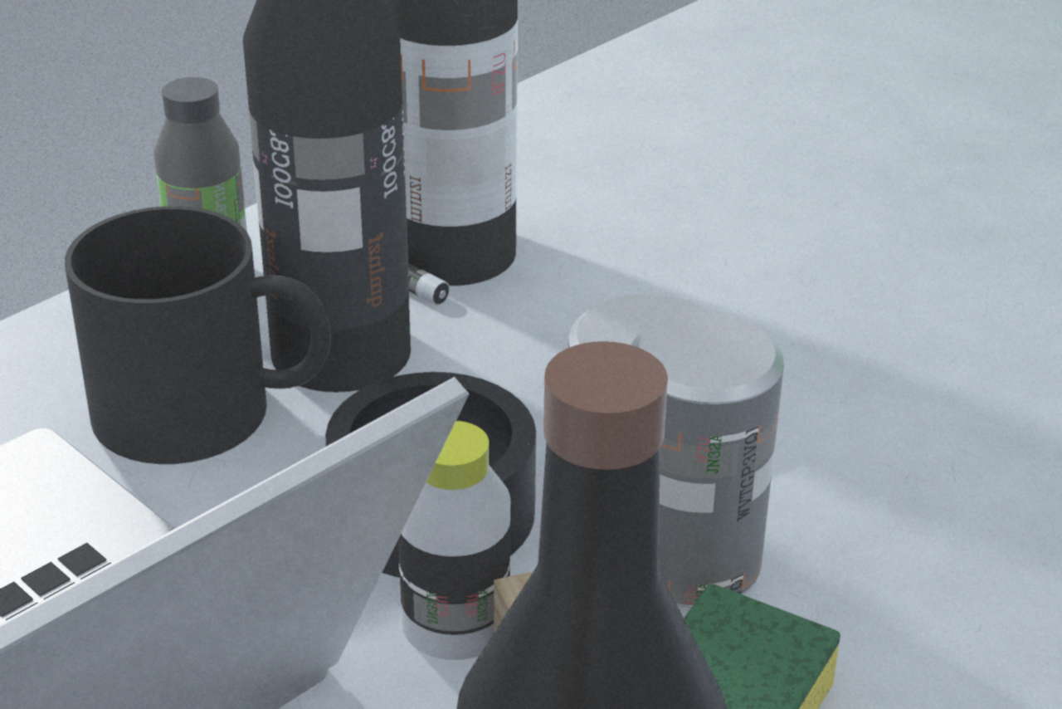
What's the range from the camera to pixel column 716, row 699?
Answer: The camera is 489 mm from pixel column 716, row 699.
Let me check the distance from the bottle at column 455, row 550 to the mug at column 181, row 346.
Answer: Close to 193 mm.
Judging from the image, how far is pixel column 716, row 699 from the can at column 714, row 448?
Answer: The distance is about 264 mm.
how far away is pixel column 563, row 680 from pixel column 803, row 627
Answer: approx 309 mm
